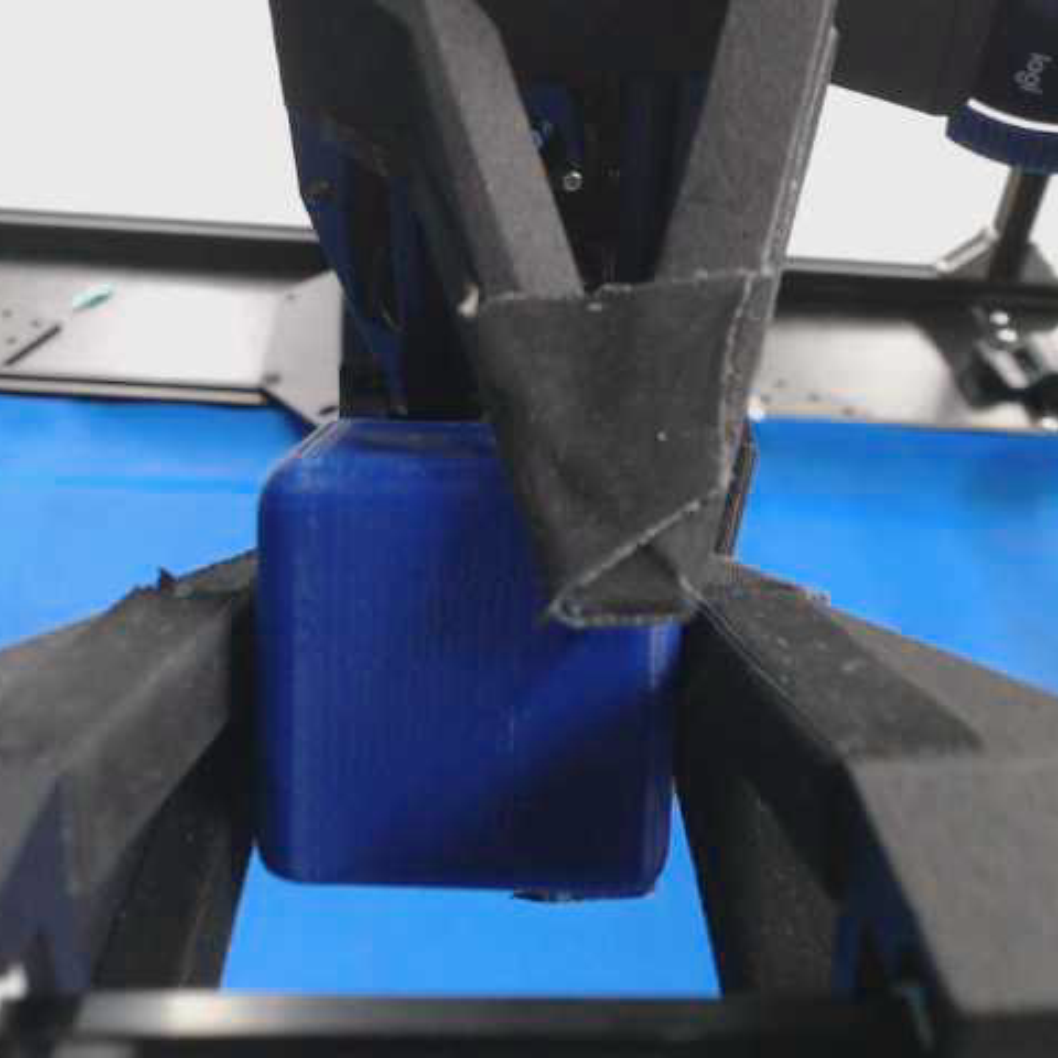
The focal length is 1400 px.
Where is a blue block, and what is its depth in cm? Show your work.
Position in the image: (457, 739)
Opposite edges: (261, 652), (673, 664)
Apparent size = √((673 - 261)² + (664 - 652)²) = 412 px
Actual size ≈ 3.9 cm
Distance = focal length · actual size / apparent size = 1400 · 3.9 / 412 = 13.3 cm
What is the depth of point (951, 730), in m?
0.093
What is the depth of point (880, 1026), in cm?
7.3
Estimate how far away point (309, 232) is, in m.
0.803
